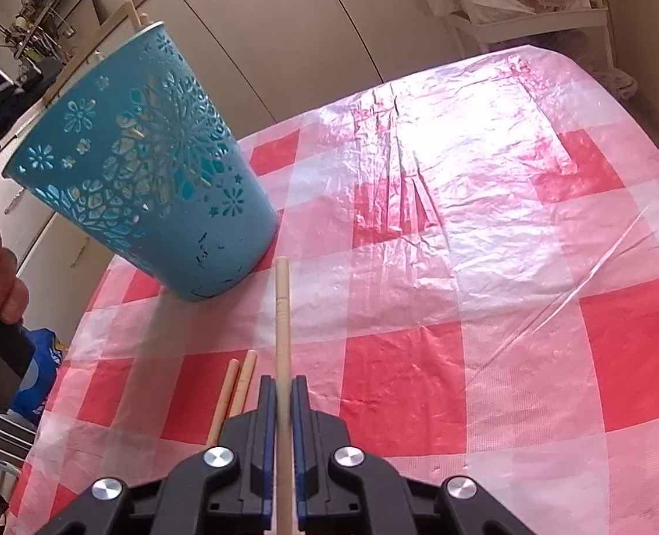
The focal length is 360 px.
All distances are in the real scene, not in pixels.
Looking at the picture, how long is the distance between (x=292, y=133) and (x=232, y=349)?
0.226 meters

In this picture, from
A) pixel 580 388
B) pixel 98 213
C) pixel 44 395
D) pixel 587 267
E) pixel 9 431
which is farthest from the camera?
pixel 44 395

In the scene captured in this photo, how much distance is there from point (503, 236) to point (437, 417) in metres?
0.092

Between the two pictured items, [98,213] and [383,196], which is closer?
[98,213]

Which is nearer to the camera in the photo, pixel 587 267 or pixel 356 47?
pixel 587 267

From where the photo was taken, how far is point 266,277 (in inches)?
8.78

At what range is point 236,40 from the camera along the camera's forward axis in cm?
87.3

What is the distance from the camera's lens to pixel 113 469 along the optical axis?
0.562 ft

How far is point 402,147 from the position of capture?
241 millimetres

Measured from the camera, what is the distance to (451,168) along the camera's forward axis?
0.206m

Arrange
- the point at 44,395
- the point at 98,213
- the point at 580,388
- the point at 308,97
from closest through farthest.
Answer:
the point at 580,388, the point at 98,213, the point at 44,395, the point at 308,97

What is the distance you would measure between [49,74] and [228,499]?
0.274 m

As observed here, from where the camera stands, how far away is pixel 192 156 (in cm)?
17.7

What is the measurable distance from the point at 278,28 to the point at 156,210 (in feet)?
3.041

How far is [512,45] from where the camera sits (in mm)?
574

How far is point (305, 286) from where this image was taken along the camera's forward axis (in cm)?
20.2

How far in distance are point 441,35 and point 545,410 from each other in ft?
3.230

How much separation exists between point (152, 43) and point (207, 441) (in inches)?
8.17

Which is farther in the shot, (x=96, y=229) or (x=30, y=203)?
(x=30, y=203)

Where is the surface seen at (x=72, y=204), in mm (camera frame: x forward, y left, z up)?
(154, 136, 38)

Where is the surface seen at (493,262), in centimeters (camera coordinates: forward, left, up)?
(15.7, -7.8, 0.4)

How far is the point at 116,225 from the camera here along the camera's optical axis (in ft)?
0.562

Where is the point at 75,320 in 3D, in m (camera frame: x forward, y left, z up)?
(1.049, 0.911, -0.177)
